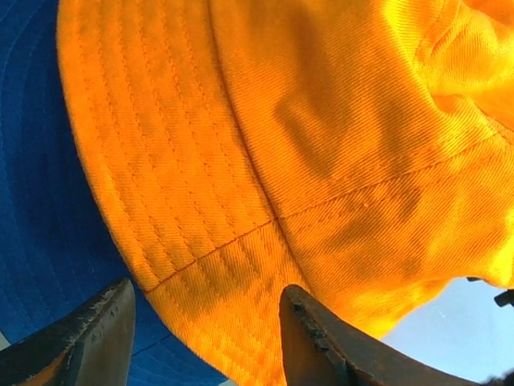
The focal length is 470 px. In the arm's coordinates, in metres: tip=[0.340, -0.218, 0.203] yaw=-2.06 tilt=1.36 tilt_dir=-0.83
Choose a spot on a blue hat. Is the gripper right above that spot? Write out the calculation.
Blue hat: at (40, 259)
Where the gripper would land: (198, 292)
Gap right in the picture ~ -0.024 m
Gap up in the picture ~ 0.013 m
Picture right, in the arm's axes = (cos(yaw), sin(yaw)) = (cos(-2.06), sin(-2.06)) = (-0.470, -0.883)
Picture up, in the arm's axes = (-sin(yaw), cos(yaw)) = (0.883, -0.470)
Move = gap right * picture right + gap up * picture up = -0.024 * (-0.470, -0.883) + 0.013 * (0.883, -0.470) = (0.023, 0.015) m
Goal = tip + move = (0.340, -0.218) + (0.023, 0.015) = (0.363, -0.203) m
Distance to move = sqrt(0.023**2 + 0.015**2) = 0.027 m
Lined up (within 0.02 m)? 0.027 >= 0.02, so no
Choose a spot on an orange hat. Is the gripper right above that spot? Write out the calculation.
Orange hat: at (335, 126)
Where the gripper would land: (198, 292)
Gap right in the picture ~ -0.001 m
Gap up in the picture ~ 0.044 m
Picture right, in the arm's axes = (cos(yaw), sin(yaw)) = (cos(-2.06), sin(-2.06)) = (-0.470, -0.883)
Picture up, in the arm's axes = (-sin(yaw), cos(yaw)) = (0.883, -0.470)
Move = gap right * picture right + gap up * picture up = -0.001 * (-0.470, -0.883) + 0.044 * (0.883, -0.470) = (0.039, -0.020) m
Goal = tip + move = (0.340, -0.218) + (0.039, -0.020) = (0.379, -0.238) m
Distance to move = sqrt(0.039**2 + (-0.020)**2) = 0.044 m
Lined up (within 0.02 m)? 0.044 >= 0.02, so no
